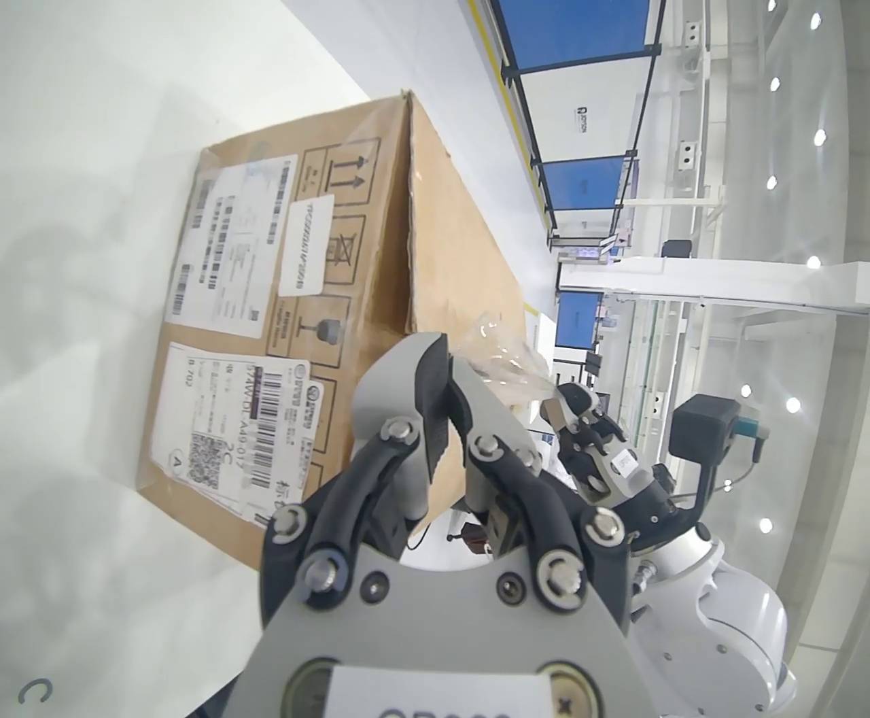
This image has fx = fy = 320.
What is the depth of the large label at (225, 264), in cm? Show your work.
Real size ≈ 10.2 cm
Endpoints: (212, 331), (246, 162)
Size in the image = √((246 - 212)² + (331 - 162)²) = 172 px
Distance = focal length · real size / size in the image = 320 · 10.2 / 172 = 19.0 cm
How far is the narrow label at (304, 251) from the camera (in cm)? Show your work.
Real size ≈ 5.0 cm
Endpoints: (299, 296), (312, 198)
Size in the image = √((312 - 299)² + (296 - 198)²) = 99 px
Distance = focal length · real size / size in the image = 320 · 5.0 / 99 = 16.2 cm
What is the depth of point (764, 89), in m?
4.037
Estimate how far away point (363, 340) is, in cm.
14.3
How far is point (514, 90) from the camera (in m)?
2.738
